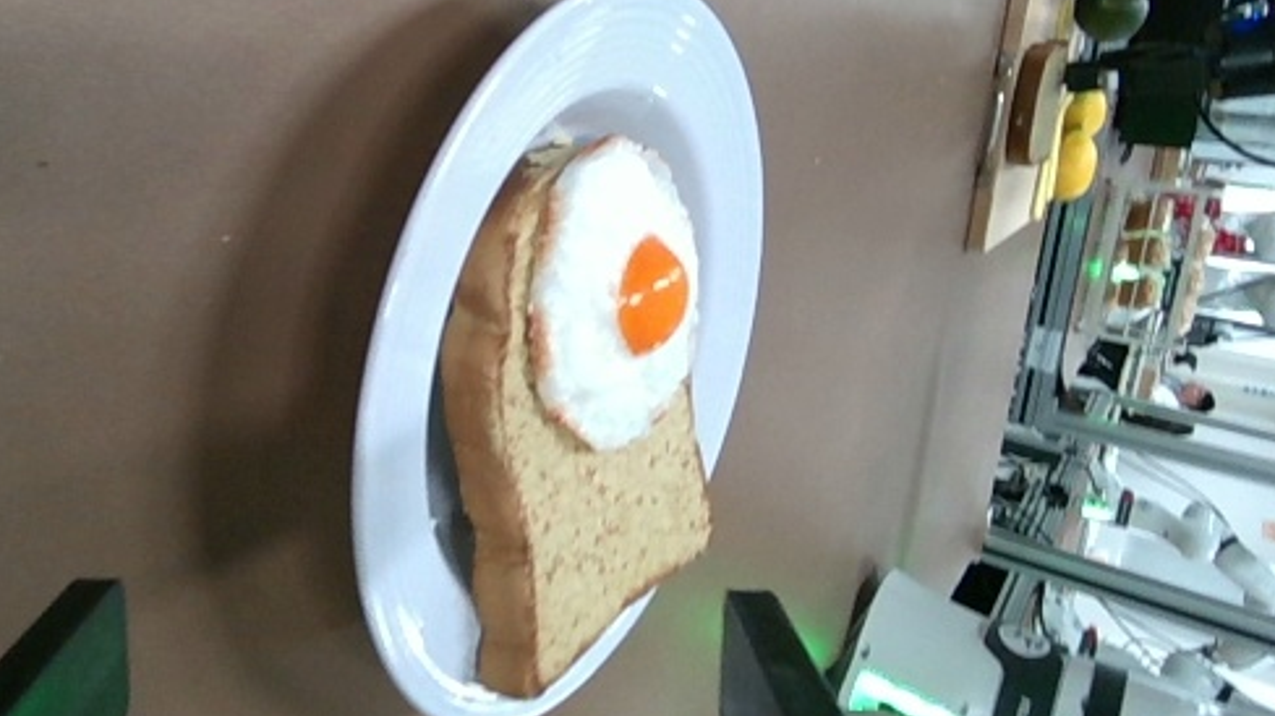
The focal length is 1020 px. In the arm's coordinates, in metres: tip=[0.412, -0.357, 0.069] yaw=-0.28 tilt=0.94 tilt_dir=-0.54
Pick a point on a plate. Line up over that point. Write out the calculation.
Plate: at (628, 56)
Where the gripper would land: (131, 499)
Error right in the picture ≈ 0.147 m
Error up in the picture ≈ 0.078 m
Picture right, in the arm's axes = (cos(yaw), sin(yaw)) = (cos(-0.28), sin(-0.28)) = (0.961, -0.276)
Picture up, in the arm's axes = (-sin(yaw), cos(yaw)) = (0.276, 0.961)
Move = error right × picture right + error up × picture up = 0.147 × (0.961, -0.276) + 0.078 × (0.276, 0.961) = (0.163, 0.034) m
Target = tip + move = (0.412, -0.357) + (0.163, 0.034) = (0.575, -0.323) m
Distance to move = √(0.163² + 0.034²) = 0.167 m
Lined up to begin with (within 0.02 m)? 0.167 ≥ 0.02, so no
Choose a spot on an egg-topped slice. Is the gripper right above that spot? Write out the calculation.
Egg-topped slice: at (612, 314)
Where the gripper would land: (131, 499)
Error right in the picture ≈ 0.130 m
Error up in the picture ≈ 0.008 m
Picture right, in the arm's axes = (cos(yaw), sin(yaw)) = (cos(-0.28), sin(-0.28)) = (0.961, -0.276)
Picture up, in the arm's axes = (-sin(yaw), cos(yaw)) = (0.276, 0.961)
Move = error right × picture right + error up × picture up = 0.130 × (0.961, -0.276) + 0.008 × (0.276, 0.961) = (0.127, -0.028) m
Target = tip + move = (0.412, -0.357) + (0.127, -0.028) = (0.539, -0.385) m
Distance to move = √(0.127² + (-0.028)²) = 0.130 m
Lined up (within 0.02 m)? 0.130 ≥ 0.02, so no
